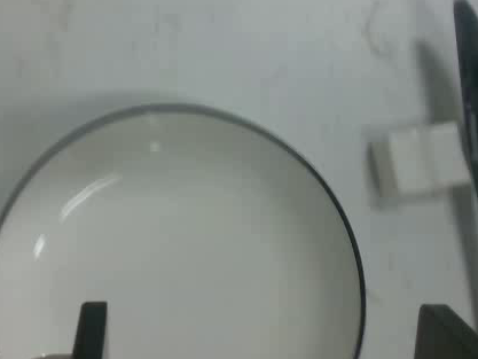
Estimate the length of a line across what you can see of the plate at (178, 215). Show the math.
Actual span ≈ 19.8 cm
Opposite edges: (0, 222), (364, 303)
Span in pixels = √((364 - 0)² + (303 - 222)²) = 373 px
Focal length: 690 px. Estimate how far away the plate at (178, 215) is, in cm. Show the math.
Distance from the camera = focal length · actual span / span in pixels = 690 · 19.8 / 373 = 36.6 cm
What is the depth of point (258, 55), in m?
0.399
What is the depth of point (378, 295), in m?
0.394
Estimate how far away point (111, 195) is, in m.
0.385
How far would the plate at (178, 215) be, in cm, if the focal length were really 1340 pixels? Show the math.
Distance from the camera = focal length · actual span / span in pixels = 1340 · 19.8 / 373 = 71.1 cm
